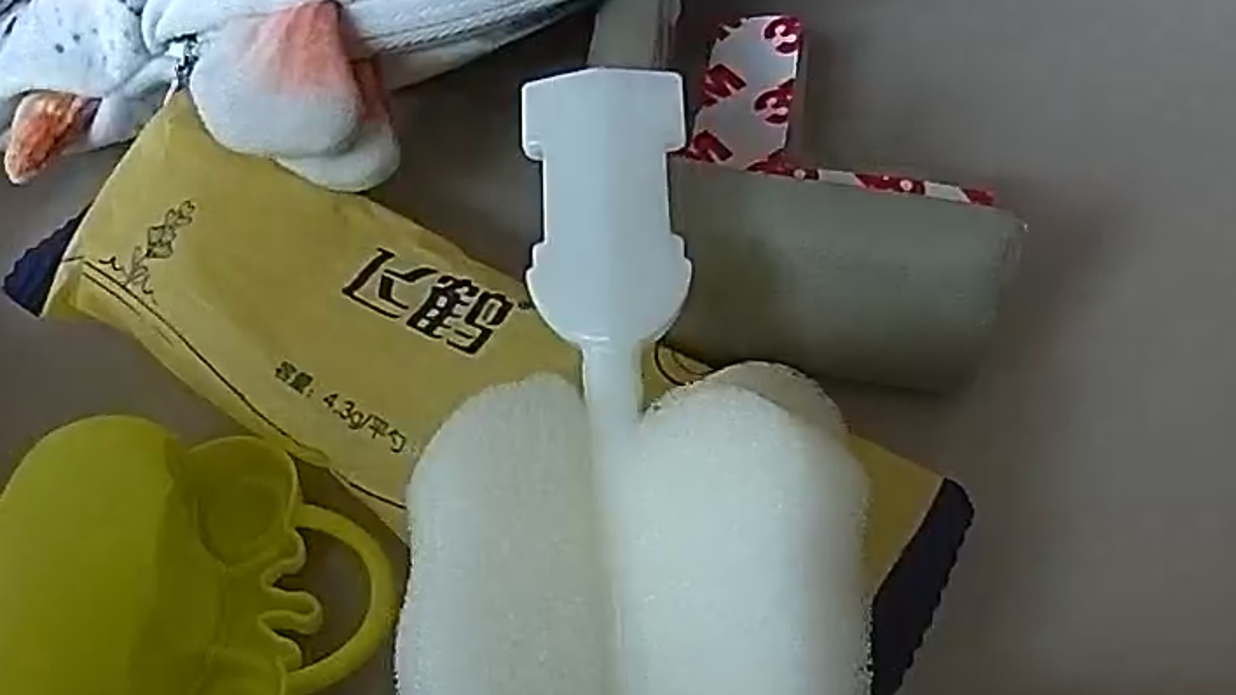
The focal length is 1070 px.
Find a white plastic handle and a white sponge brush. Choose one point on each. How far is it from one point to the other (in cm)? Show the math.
White plastic handle: pixel (608, 184), depth ≈ 10.9 cm
White sponge brush: pixel (535, 638), depth ≈ 9.7 cm
Difference in the image plane ≈ 4.6 cm
Depth difference = 10.9 - 9.7 = 1.2 cm
Distance = sqrt(difference in the image plane^2 + depth difference^2) = sqrt(4.6^2 + 1.2^2) = 4.8 cm
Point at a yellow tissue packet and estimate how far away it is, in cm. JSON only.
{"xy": [273, 289], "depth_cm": 14.1}
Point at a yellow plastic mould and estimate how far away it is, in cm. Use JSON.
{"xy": [116, 603], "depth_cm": 11.5}
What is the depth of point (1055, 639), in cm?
13.0
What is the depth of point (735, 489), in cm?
9.3
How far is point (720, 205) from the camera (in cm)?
12.6
